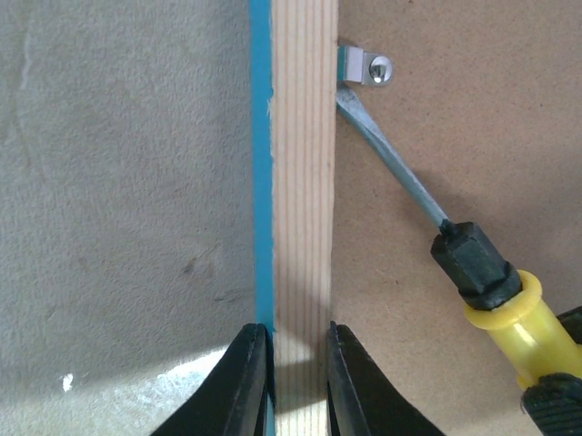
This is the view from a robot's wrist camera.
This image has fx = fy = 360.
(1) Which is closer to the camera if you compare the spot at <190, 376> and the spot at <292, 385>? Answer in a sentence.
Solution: The spot at <292, 385> is closer to the camera.
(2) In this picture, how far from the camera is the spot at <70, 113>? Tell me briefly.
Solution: Around 79 millimeters.
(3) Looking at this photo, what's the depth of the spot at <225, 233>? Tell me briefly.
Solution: Close to 94 millimeters.
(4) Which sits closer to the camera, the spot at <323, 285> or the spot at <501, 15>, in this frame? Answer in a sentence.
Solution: The spot at <323, 285> is closer to the camera.
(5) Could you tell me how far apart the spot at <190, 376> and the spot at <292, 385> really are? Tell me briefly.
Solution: Around 37 millimeters, point to point.
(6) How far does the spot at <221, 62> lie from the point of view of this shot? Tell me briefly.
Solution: Looks like 86 millimeters.
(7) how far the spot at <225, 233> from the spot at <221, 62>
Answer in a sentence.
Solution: They're about 43 millimeters apart.
